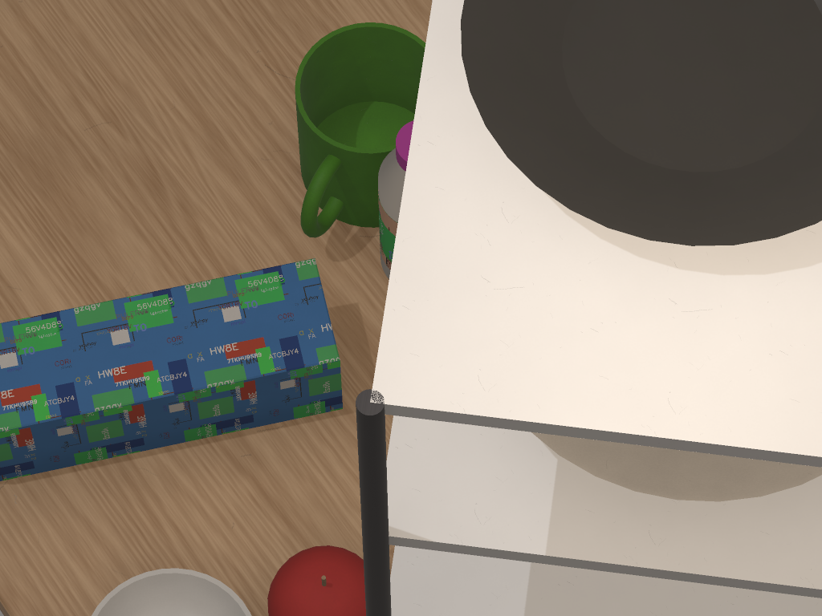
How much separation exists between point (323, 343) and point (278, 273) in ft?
0.170

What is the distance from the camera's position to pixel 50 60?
214.3 cm

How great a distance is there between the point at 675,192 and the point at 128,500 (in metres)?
0.658

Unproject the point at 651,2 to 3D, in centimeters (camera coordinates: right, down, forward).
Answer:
(10.3, -13.1, 148.3)

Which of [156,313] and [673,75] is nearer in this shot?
[673,75]

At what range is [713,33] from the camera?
147.6 cm

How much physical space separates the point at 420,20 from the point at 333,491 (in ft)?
1.057

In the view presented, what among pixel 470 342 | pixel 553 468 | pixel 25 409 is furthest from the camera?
pixel 25 409

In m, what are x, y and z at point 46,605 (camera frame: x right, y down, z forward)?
(-0.209, 0.171, 1.984)

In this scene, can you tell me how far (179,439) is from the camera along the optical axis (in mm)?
2022

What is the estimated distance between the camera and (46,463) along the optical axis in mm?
2009

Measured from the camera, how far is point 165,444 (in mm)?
2024

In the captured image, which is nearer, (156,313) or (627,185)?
(627,185)

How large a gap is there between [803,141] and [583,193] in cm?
9.9

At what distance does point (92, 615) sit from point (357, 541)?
0.524ft

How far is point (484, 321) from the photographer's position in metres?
1.422

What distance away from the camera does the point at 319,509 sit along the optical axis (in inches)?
79.10

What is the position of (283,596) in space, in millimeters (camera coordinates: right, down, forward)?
(-71, 161, 1928)

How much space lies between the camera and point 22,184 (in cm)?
210.5

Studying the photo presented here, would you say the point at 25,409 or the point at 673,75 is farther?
the point at 25,409

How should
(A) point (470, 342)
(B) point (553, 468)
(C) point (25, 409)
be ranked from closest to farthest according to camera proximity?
(A) point (470, 342), (B) point (553, 468), (C) point (25, 409)

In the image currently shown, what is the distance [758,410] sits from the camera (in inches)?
55.24

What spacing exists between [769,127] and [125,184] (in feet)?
2.377
